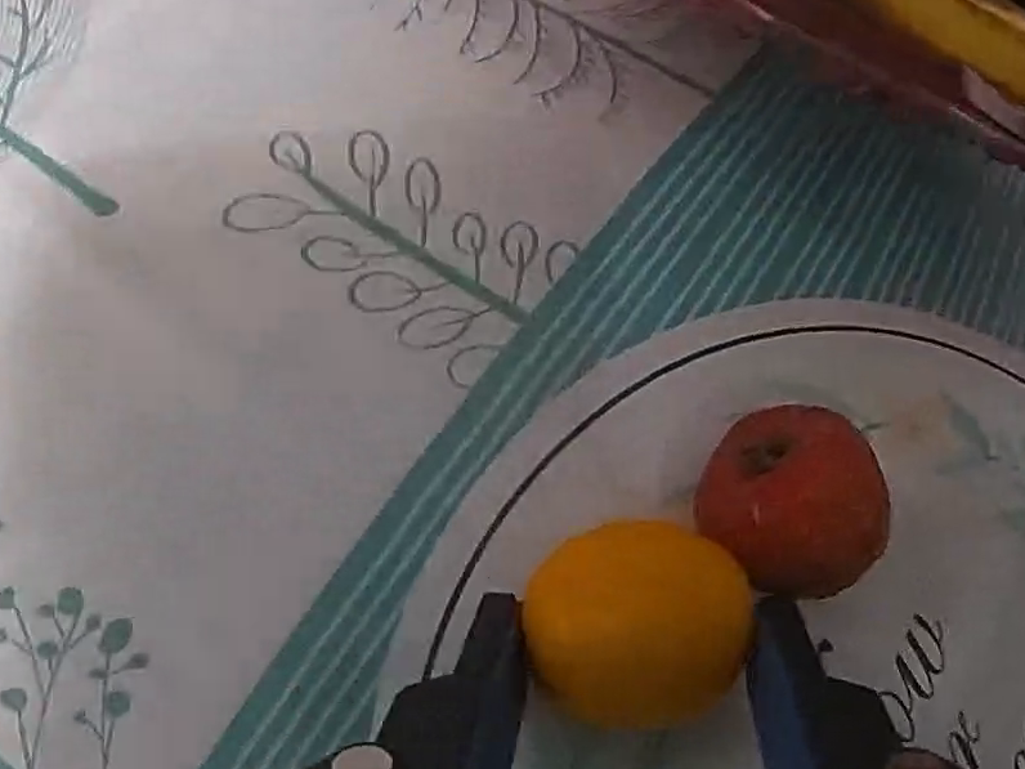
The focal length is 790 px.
With 12 o'clock as straight ahead, which is closer to the direction of the red apple for a viewer at the camera looking where it looks: 3 o'clock or 9 o'clock? 3 o'clock
Would the red apple be cut away before the middle if you cropped the photo bit by bit from its right side? yes
